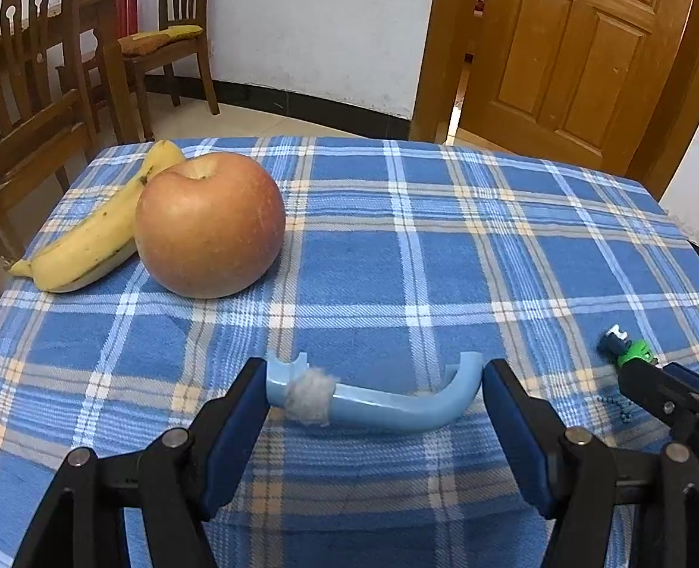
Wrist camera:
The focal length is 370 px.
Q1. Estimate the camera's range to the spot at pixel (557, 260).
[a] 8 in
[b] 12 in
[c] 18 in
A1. [a]

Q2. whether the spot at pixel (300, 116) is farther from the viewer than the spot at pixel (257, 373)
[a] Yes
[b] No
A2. [a]

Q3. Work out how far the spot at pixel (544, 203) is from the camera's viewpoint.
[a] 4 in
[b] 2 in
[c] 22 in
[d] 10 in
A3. [d]

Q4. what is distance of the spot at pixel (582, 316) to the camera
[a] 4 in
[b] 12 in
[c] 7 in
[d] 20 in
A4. [c]

